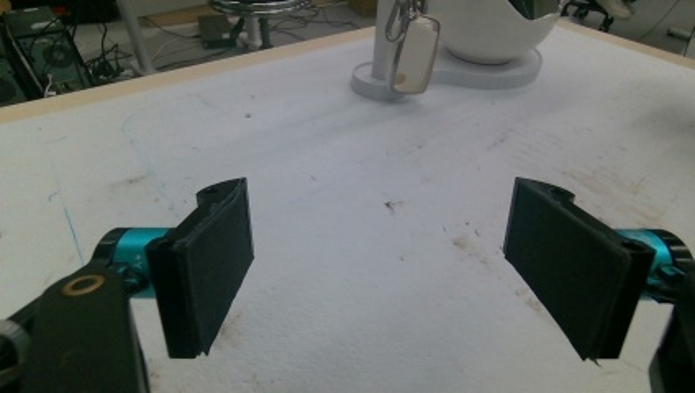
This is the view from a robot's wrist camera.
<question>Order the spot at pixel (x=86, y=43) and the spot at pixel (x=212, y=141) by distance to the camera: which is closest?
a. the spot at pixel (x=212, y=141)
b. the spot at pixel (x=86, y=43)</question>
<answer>a.</answer>
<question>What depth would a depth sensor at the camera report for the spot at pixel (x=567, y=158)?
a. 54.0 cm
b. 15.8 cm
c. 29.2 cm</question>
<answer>c.</answer>
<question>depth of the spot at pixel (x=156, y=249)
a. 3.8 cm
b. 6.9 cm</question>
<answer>b.</answer>
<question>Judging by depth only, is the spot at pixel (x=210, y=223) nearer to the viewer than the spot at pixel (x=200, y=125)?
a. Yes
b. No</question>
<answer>a.</answer>
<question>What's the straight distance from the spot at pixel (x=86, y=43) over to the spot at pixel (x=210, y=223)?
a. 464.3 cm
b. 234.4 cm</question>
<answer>b.</answer>
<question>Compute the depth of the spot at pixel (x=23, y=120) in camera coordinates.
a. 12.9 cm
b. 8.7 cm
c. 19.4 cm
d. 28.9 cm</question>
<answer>d.</answer>
